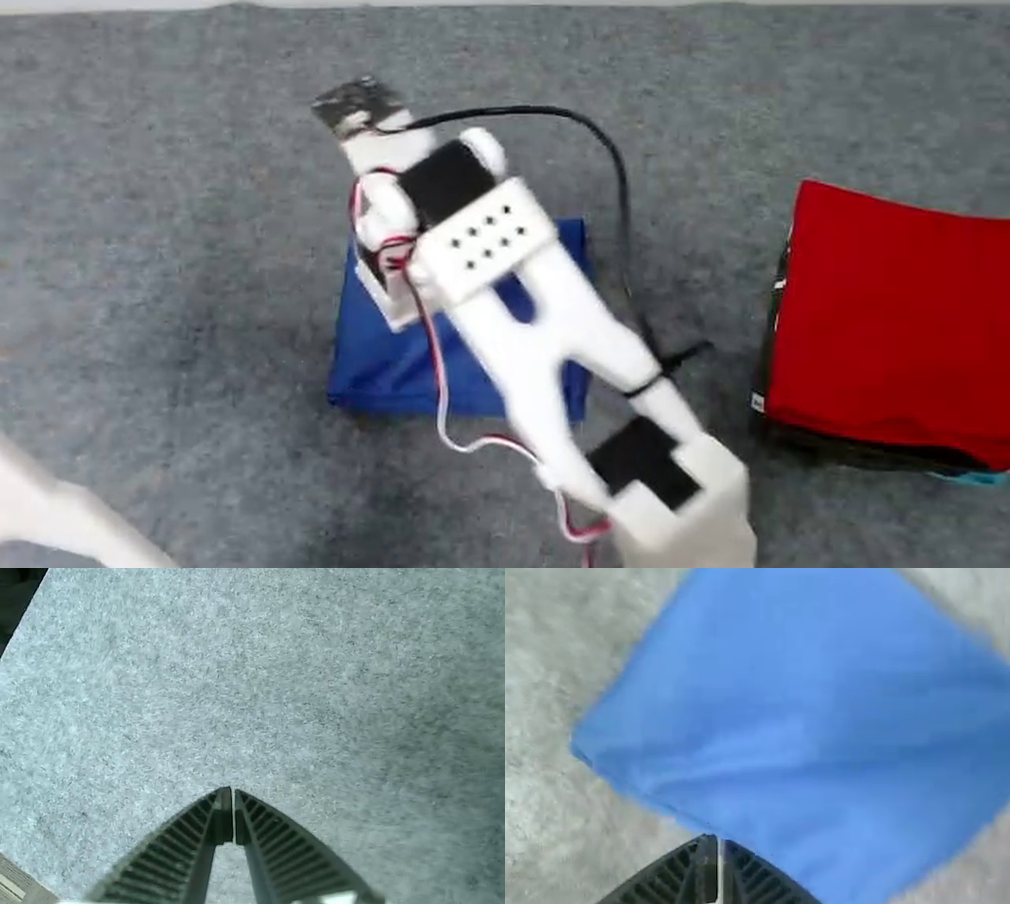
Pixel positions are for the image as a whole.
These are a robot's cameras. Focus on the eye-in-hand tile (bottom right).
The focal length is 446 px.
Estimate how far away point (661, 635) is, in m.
0.20
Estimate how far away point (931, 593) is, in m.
0.20
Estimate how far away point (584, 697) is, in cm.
21.2
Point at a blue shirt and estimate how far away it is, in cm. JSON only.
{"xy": [818, 736], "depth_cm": 21.5}
